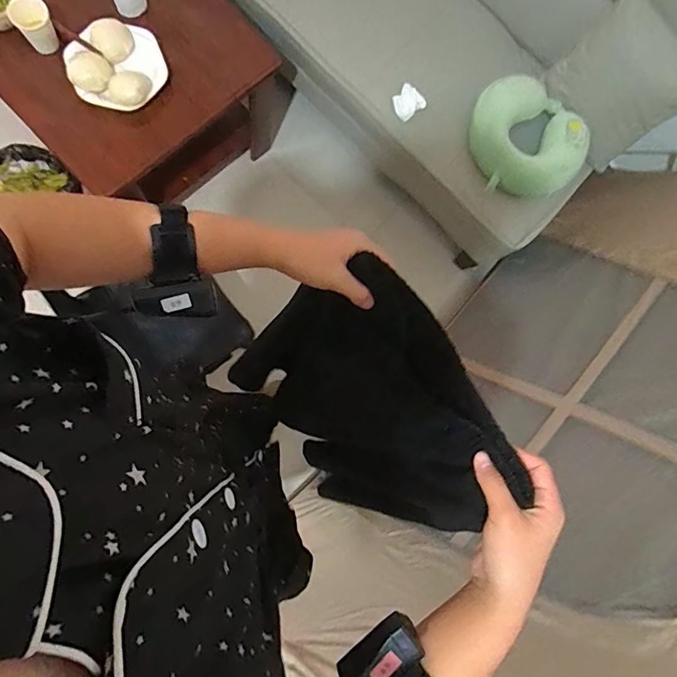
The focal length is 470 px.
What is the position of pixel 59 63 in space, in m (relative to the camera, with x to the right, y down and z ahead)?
(-0.587, -0.578, 0.986)

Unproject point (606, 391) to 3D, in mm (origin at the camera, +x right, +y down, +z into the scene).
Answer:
(576, 114, 1006)

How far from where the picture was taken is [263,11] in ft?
3.747

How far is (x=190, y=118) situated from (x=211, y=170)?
0.329 m

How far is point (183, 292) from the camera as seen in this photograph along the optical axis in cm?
41.6

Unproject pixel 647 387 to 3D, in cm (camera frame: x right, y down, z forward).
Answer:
(63.6, 10.0, 96.4)

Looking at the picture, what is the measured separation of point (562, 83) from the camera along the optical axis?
1.161 meters

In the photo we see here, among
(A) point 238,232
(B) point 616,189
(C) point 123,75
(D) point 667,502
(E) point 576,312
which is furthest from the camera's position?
(B) point 616,189

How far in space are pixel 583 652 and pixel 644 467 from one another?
0.343 metres

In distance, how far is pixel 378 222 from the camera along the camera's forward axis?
4.996ft

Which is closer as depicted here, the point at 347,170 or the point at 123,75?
the point at 123,75

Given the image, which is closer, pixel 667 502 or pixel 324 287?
pixel 324 287

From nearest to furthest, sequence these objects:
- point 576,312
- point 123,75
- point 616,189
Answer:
point 123,75 → point 576,312 → point 616,189

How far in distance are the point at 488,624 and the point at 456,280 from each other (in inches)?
48.44

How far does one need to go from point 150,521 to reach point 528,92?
1247 millimetres

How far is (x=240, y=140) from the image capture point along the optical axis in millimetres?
1352

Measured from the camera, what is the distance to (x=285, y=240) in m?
0.428

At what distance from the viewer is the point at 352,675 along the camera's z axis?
0.361 meters

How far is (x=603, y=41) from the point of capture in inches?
42.35

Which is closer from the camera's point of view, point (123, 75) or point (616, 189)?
point (123, 75)

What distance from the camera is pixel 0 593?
140mm

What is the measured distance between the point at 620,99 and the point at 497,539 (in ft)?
3.885

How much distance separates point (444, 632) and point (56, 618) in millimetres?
315
